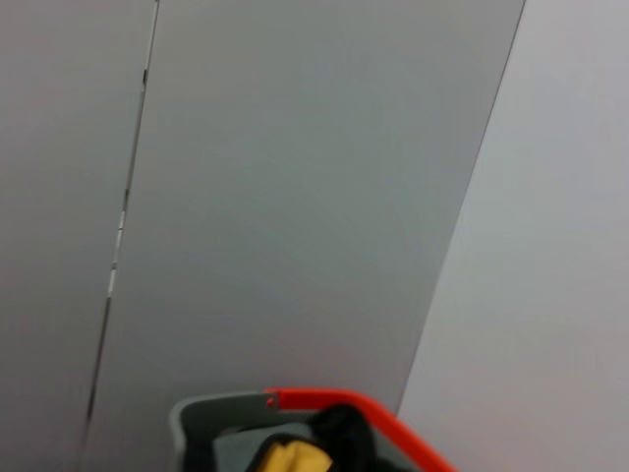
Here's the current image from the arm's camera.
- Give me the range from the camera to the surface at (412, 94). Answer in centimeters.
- Roughly 68.8 cm from the viewpoint.
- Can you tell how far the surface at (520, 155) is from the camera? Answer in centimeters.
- Roughly 67.7 cm.
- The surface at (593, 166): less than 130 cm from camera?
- yes
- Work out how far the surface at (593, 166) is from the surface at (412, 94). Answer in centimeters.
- Just about 21.1 cm.
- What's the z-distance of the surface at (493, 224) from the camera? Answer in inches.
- It's roughly 27.5 in from the lens.
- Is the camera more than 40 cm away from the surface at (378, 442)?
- yes
